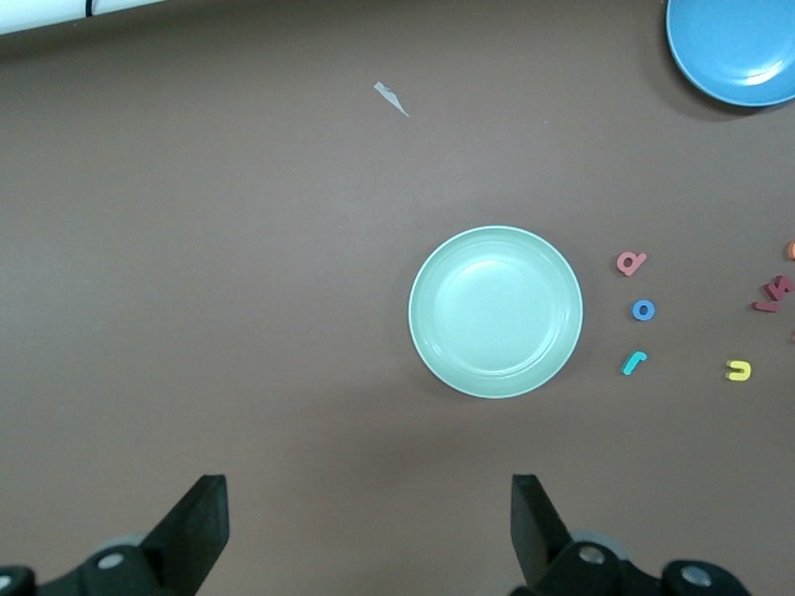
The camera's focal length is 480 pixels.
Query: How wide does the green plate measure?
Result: Best guess: 19.6 cm.
